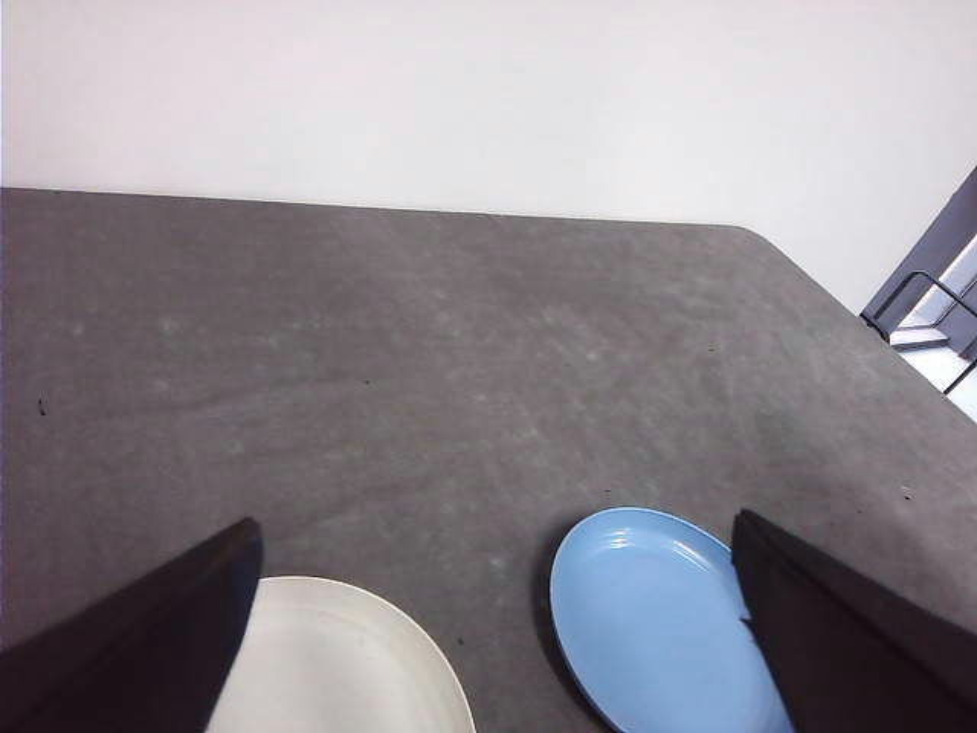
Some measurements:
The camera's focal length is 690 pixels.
The distance from the fingertips to the white plate located at 344,672 is 346mm.
